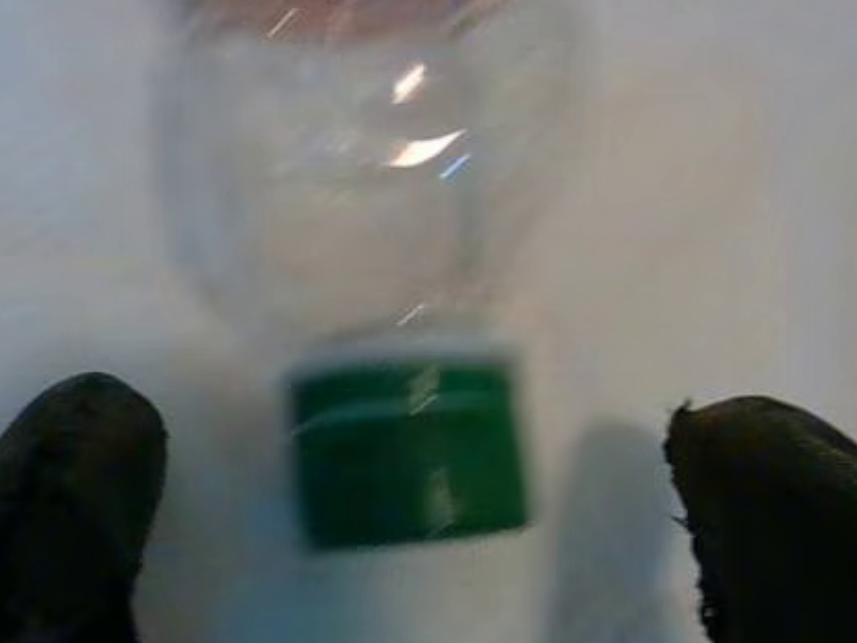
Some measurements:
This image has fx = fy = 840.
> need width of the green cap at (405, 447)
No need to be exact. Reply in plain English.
Edge to edge, the green cap at (405, 447) spans 28 millimetres.
